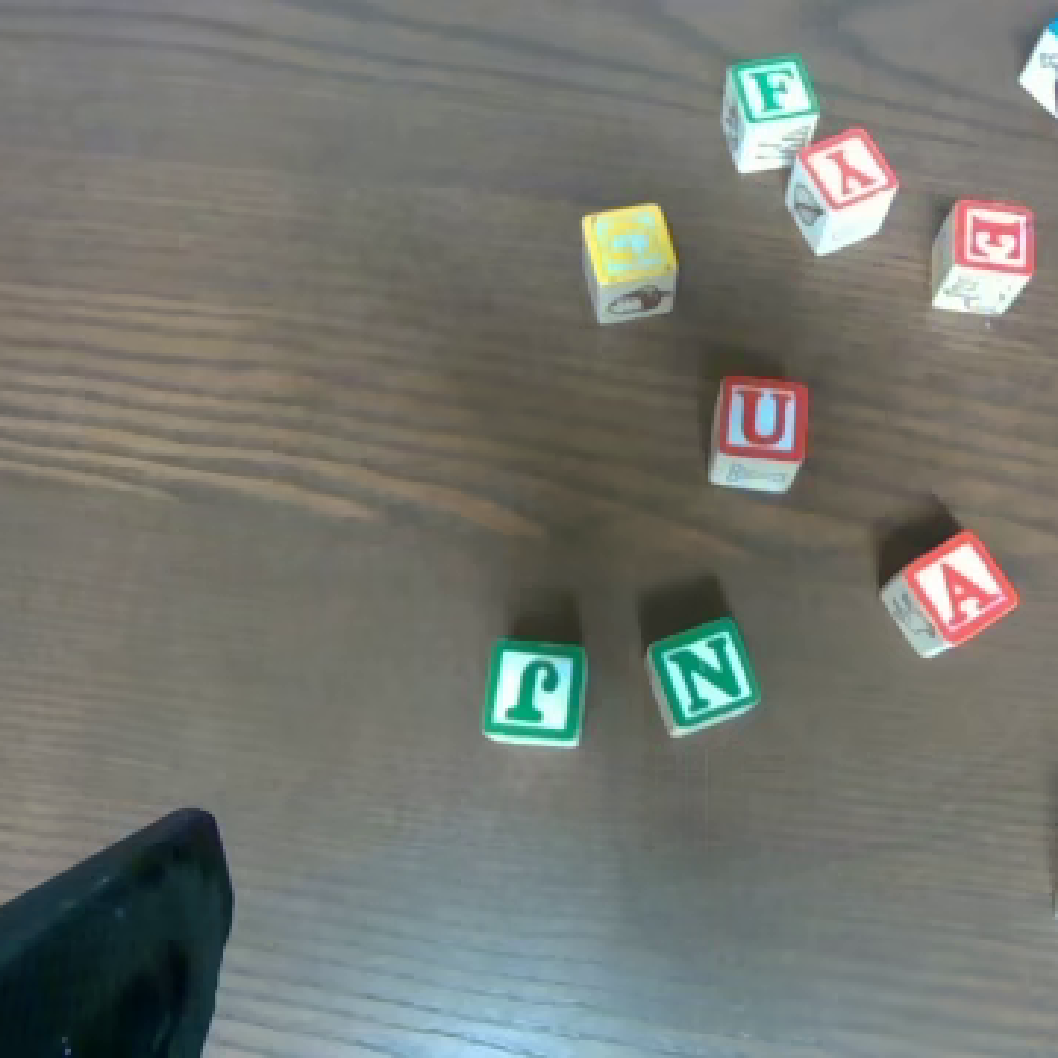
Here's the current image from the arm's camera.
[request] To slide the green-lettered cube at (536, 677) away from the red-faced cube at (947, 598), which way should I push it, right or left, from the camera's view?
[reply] left
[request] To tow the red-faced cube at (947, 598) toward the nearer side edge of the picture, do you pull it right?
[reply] yes
